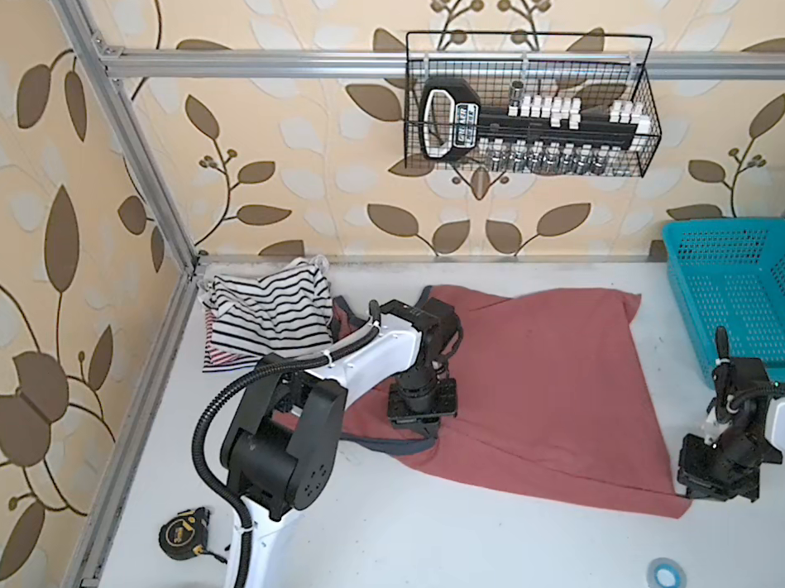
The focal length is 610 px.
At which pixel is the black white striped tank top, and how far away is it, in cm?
(259, 317), 105.0 cm
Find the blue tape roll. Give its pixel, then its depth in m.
(667, 580), 0.842 m
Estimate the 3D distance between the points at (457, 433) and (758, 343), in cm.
58.3
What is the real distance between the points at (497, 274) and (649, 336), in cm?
31.5
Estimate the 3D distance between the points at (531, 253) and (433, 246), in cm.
20.3
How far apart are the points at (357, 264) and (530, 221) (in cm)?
35.5
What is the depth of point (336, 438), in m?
0.583
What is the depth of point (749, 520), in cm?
89.3
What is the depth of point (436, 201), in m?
1.151
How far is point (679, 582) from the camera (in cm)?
83.9
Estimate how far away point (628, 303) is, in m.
1.145
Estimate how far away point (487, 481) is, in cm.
92.8
